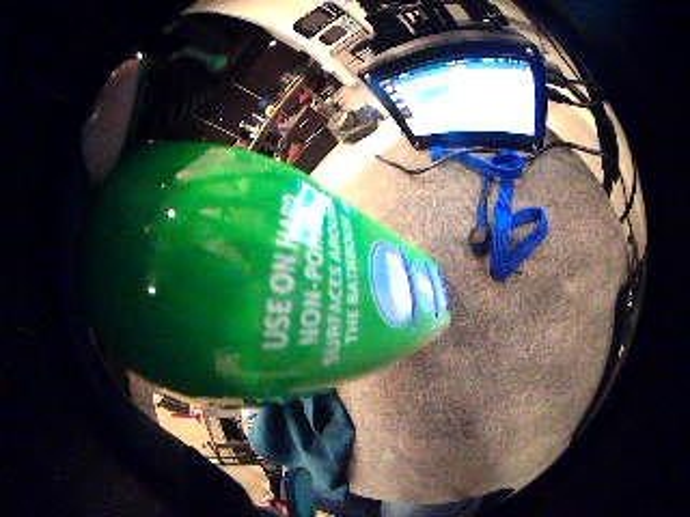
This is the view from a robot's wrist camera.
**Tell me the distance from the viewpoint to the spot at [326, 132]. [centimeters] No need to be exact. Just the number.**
124

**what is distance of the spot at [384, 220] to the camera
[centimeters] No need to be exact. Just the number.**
16

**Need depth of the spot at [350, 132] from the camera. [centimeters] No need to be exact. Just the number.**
109

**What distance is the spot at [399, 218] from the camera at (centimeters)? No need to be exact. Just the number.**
15

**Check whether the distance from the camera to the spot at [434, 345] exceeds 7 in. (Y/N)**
N

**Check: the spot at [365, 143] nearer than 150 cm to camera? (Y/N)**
Y

